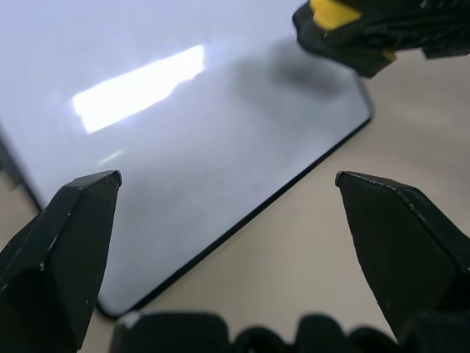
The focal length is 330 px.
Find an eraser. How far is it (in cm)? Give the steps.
Location: (332, 13)
Opposite edges: (310, 4), (347, 23)
Size in the image = √((347 − 310)² + (23 − 4)²) = 42 px
Physical size ≈ 2.5 cm
Depth = focal length × physical size / size in the image = 330 × 2.5 / 42 = 19.6 cm
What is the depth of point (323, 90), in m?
0.290
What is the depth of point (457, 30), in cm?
19.0
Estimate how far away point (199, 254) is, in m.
0.209
